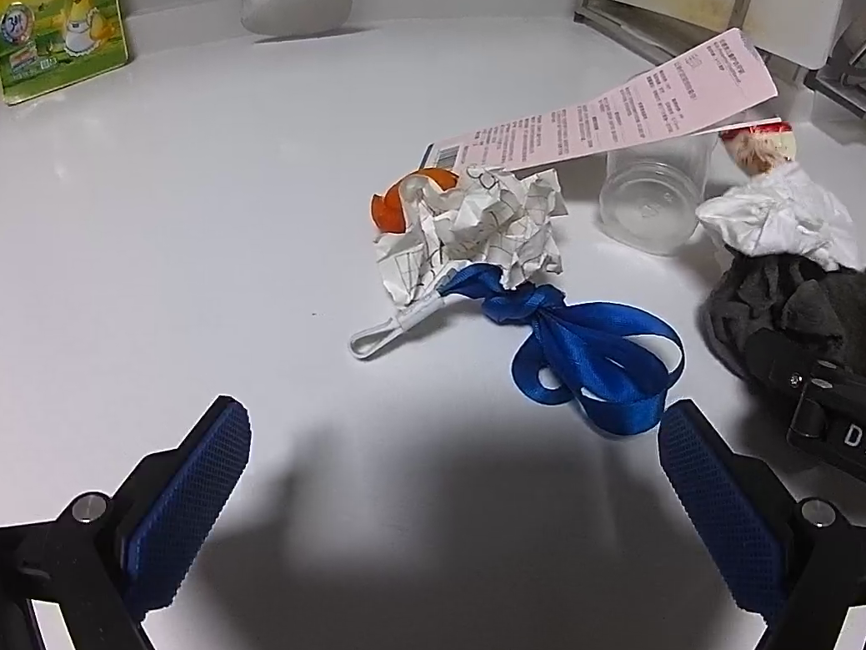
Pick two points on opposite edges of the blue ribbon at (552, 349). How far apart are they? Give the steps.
True size ~ 3.8 cm
Endpoints: (530, 400), (572, 304)
Size in pixels = sqrt((572 - 530)**2 + (400 - 304)**2) = 105 px
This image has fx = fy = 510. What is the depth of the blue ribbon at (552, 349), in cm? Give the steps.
Distance from the camera = focal length * true size / size in pixels = 510 * 3.8 / 105 = 18.5 cm
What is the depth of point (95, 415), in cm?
14.5
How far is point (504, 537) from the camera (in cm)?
13.9
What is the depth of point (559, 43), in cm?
47.3
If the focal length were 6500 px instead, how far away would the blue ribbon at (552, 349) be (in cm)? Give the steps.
Distance from the camera = focal length * true size / size in pixels = 6500 * 3.8 / 105 = 235.2 cm
